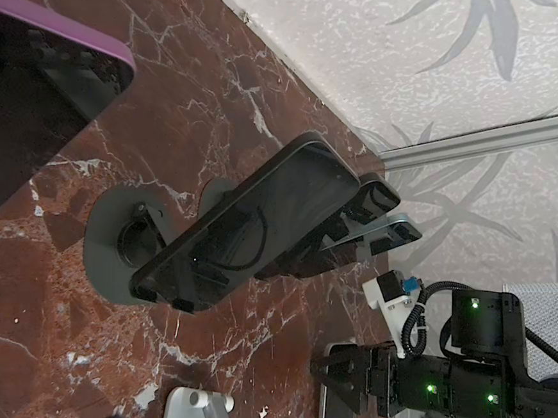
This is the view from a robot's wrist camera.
I'm wondering how far pixel (391,29) is from pixel (161,262). In millimetres, please. Roughly is fine. Leave out the unit.
Answer: 455
I'm wondering how far pixel (50,32) is from pixel (528,394). In millimetres, please. Roughly is fine. Leave out the unit.
Answer: 458
I'm wondering how far pixel (72,49) is from pixel (548,217). In millimetres, please. Roughly is fine. Leave out the unit.
Answer: 819
For pixel (391,29) and pixel (104,363), which is farther from the camera?
Answer: pixel (391,29)
Can you tell me which is farther away, pixel (72,49) or pixel (161,262)?
Answer: pixel (161,262)
Is it more than 300 millimeters from the camera to pixel (548,217)? Return a boolean.
Answer: true
checking depth order, pixel (50,32) or pixel (528,394) nearer the camera?
Answer: pixel (50,32)
